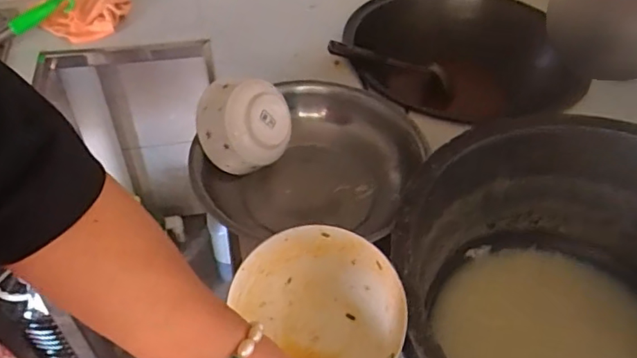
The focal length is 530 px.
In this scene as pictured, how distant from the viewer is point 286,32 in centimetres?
107.4

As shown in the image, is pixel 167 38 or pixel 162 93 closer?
pixel 167 38

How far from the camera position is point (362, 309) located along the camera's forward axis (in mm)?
508

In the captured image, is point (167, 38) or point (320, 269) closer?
point (320, 269)

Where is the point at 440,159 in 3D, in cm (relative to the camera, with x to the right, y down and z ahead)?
(14.6, -2.3, 63.6)

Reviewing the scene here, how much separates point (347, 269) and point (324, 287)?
31 millimetres

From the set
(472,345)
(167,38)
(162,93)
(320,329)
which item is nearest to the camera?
(320,329)

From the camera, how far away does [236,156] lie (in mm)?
668

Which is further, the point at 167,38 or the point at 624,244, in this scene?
the point at 167,38

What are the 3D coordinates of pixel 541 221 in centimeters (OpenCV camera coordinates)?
(32.3, 6.1, 77.7)

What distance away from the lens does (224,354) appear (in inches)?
12.51

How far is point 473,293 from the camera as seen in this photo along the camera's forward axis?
73.5 cm

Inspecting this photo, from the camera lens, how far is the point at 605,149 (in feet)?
2.315

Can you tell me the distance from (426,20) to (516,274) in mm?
587

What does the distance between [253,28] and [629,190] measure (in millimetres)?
728

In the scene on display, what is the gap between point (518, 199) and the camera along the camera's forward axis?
757 millimetres

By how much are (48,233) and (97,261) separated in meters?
0.032

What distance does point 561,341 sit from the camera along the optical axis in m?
0.675

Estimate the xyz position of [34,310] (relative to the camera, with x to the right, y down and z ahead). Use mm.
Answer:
(-596, 276, 1100)

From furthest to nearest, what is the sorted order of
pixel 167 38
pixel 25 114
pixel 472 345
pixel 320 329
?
pixel 167 38 > pixel 472 345 > pixel 320 329 > pixel 25 114

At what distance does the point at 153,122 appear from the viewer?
128.6 centimetres

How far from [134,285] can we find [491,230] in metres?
0.587

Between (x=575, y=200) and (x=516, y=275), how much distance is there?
138mm
